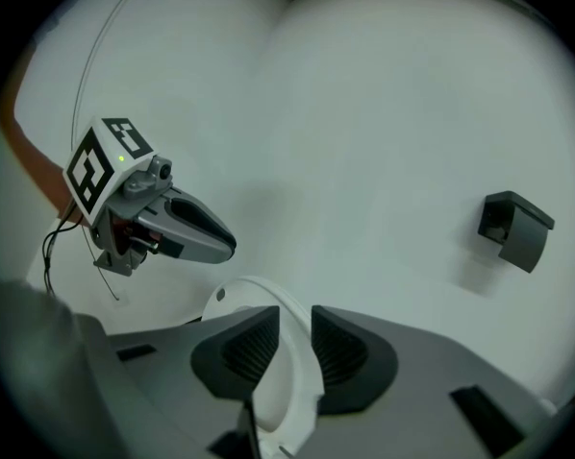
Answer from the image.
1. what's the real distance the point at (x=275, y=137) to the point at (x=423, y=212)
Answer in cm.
55.8 cm.
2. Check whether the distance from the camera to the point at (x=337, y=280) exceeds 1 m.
No.
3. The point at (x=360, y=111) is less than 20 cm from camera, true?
No.
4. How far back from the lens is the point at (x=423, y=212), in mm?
278 mm.
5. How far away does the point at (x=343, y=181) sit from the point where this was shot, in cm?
39.5 cm.
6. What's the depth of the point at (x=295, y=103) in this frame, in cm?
45.8 cm.
